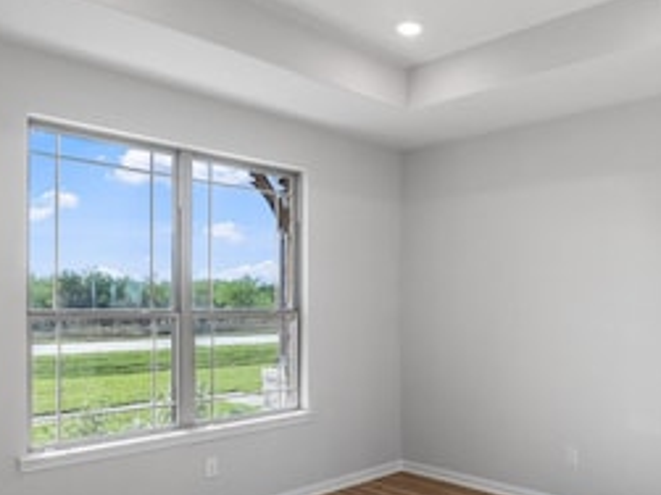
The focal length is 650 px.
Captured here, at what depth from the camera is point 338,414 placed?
16.6ft

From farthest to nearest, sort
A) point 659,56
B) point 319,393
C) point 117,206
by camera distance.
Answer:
point 319,393 > point 117,206 > point 659,56

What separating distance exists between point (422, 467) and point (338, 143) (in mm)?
2749

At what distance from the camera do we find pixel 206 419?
441cm

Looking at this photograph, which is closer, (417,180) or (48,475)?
(48,475)

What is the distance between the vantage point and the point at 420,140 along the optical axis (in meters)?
5.30

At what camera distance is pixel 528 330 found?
463 cm

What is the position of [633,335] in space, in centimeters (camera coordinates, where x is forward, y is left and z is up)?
(399, -201, -59)

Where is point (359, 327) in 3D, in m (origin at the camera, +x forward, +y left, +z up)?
(5.26, -0.28, -0.68)

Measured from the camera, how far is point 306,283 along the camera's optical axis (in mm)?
4949

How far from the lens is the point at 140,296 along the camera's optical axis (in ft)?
13.8

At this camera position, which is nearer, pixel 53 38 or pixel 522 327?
pixel 53 38

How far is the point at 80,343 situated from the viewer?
3.97m

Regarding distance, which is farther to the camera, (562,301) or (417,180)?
(417,180)

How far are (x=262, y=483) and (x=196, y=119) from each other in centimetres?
248

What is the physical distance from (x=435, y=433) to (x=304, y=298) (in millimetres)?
1587

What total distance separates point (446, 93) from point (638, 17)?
129cm

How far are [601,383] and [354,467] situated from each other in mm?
2100

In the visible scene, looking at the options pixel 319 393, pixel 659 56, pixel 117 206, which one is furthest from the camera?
pixel 319 393

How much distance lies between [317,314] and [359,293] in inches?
18.3

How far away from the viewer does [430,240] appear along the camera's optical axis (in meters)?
5.37

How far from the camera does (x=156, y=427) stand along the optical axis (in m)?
4.21

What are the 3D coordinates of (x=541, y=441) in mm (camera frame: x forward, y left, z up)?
(4472, -1568, -1431)
